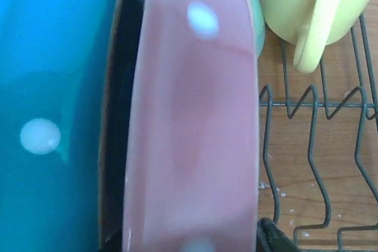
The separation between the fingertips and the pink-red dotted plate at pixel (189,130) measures 4.0 centimetres.
